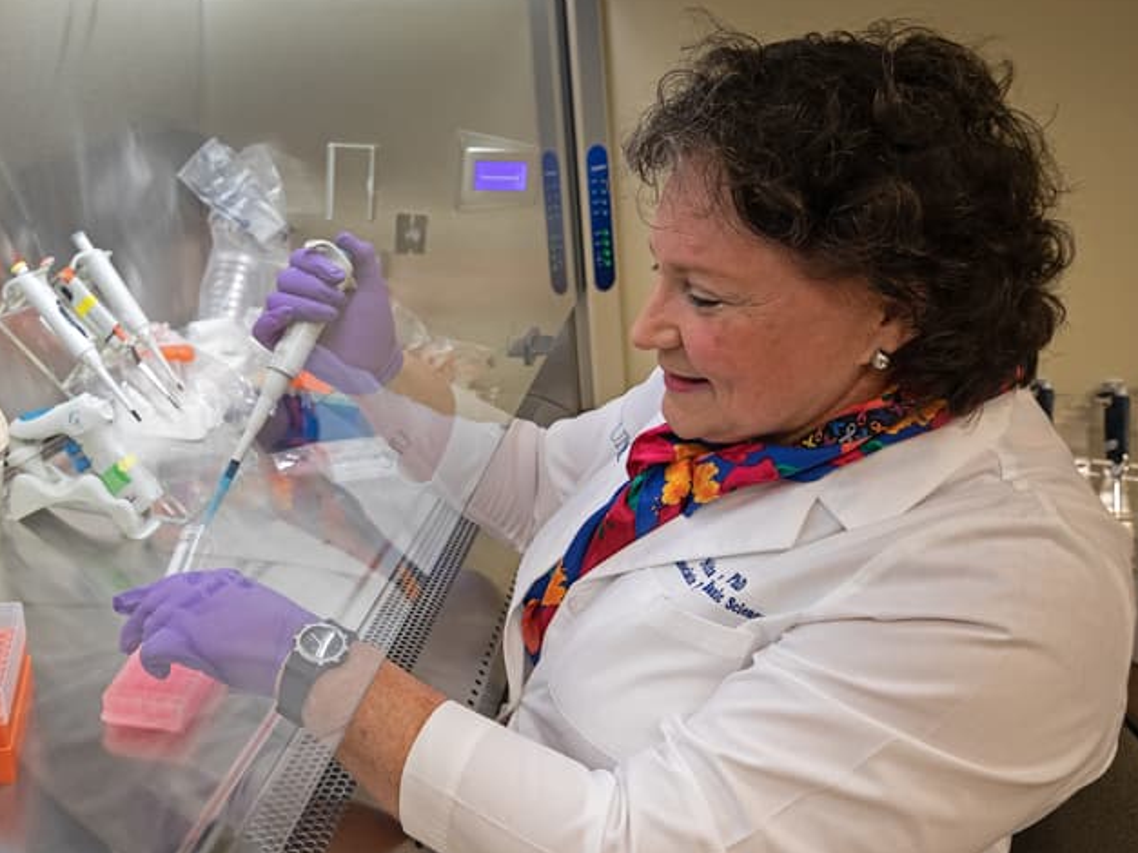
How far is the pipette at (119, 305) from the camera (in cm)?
149.3
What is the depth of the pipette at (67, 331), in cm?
139.6
